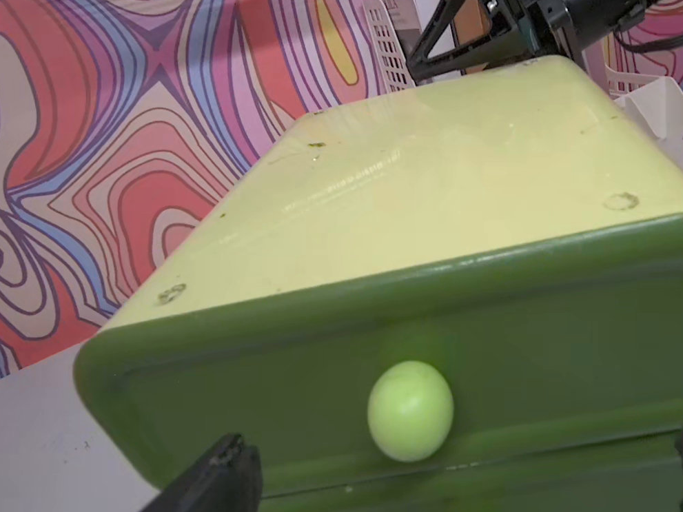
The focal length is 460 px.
Q1. Okay, the top drawer at (587, 351) versus pixel (149, 82): which one's closer to the camera?
A1. top drawer at (587, 351)

Q2. Along the viewing direction, how far away is the top knob at (409, 411) in metres?
A2. 0.125

Q3. The top drawer at (587, 351) and the top knob at (409, 411): distance in metres?
A3. 0.050

Q4. Pixel (369, 423) further away than pixel (396, 205)? (Y/N)
A4. N

Q5. So is pixel (56, 125) further from the camera than 0.8 m, would you say? (Y/N)
A5. N

Q6. Please tell me the depth of pixel (387, 432) as seen from the camera. I need it in metres.
A6. 0.127

